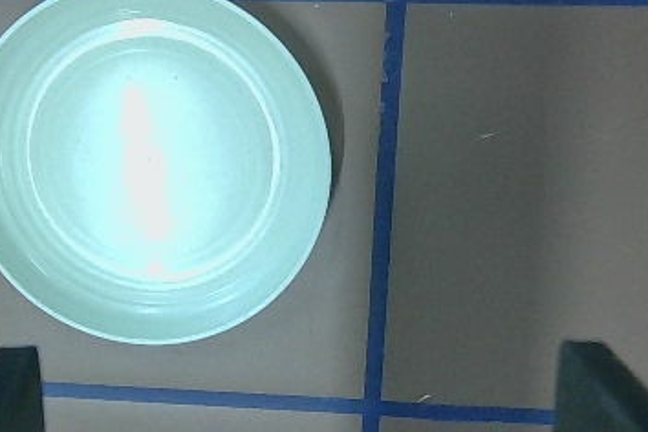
To grasp the plate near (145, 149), the jaws have to slide left.
For the fingertips to be even with the plate, the arm must advance thirty-one centimetres.
